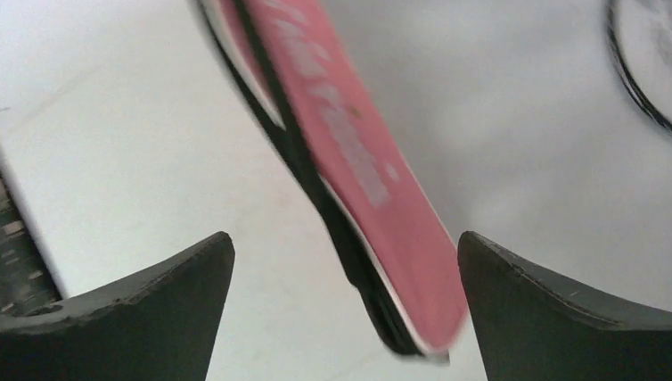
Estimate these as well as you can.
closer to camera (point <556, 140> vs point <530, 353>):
point <530, 353>
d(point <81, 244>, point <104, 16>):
0.16m
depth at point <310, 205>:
0.26m
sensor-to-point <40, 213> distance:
0.24m
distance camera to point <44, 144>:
0.25m
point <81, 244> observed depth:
0.24m
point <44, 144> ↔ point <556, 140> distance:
0.37m
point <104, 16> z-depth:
0.27m
